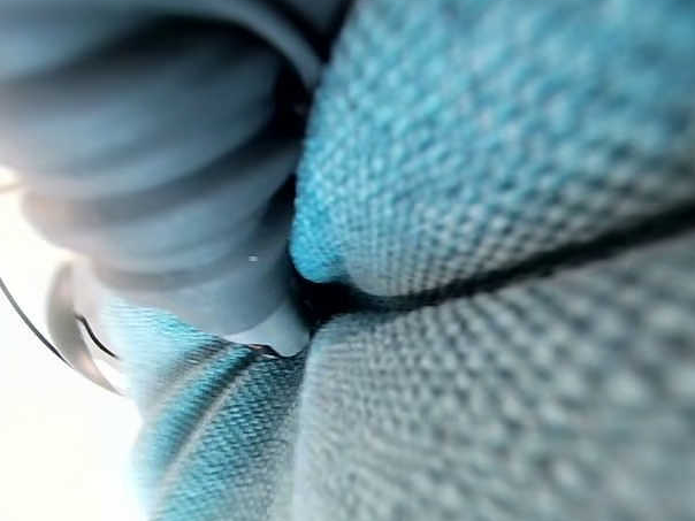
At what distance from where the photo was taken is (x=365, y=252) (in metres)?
0.059

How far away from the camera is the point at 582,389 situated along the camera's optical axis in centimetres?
3.1

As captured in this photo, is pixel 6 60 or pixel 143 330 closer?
pixel 6 60

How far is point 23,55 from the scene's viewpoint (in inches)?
1.34

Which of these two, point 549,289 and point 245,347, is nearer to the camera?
point 549,289

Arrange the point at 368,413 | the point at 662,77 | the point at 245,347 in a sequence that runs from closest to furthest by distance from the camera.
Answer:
the point at 662,77
the point at 368,413
the point at 245,347

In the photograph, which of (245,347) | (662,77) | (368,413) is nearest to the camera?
(662,77)

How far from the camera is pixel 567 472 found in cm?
3.0

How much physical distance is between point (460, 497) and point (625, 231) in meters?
0.031

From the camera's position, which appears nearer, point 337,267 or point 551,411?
point 551,411

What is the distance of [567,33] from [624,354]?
2.7cm

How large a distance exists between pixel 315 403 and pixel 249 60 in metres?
0.059

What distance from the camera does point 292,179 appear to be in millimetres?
60

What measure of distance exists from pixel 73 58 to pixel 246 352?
0.220 ft

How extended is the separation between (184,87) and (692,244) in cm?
5.1

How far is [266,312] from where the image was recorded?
0.072m

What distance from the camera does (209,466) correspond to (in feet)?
0.259

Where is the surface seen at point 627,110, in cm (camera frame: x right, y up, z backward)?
(2.3, 1.2, -3.0)

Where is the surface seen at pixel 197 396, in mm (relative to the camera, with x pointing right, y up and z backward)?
(-38, -35, -86)

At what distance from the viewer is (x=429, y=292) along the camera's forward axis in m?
0.055

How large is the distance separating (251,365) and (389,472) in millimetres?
49

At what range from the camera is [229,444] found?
0.081 metres

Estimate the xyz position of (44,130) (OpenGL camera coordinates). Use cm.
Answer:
(-3.4, 1.5, -3.8)
